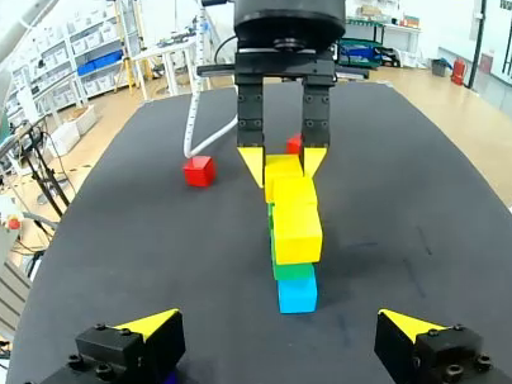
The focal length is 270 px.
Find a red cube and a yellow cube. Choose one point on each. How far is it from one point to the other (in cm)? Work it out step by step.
Red cube: pixel (200, 169), depth ≈ 32.3 cm
Yellow cube: pixel (297, 223), depth ≈ 17.3 cm
Offset across the image ≈ 13.5 cm
Depth offset = 32.3 - 17.3 = 15.0 cm
Distance = sqrt(offset across the image^2 + depth offset^2) = sqrt(13.5^2 + 15.0^2) = 20.2 cm
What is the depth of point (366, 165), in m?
0.365
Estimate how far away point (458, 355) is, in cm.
5.8
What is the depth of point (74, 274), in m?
0.242
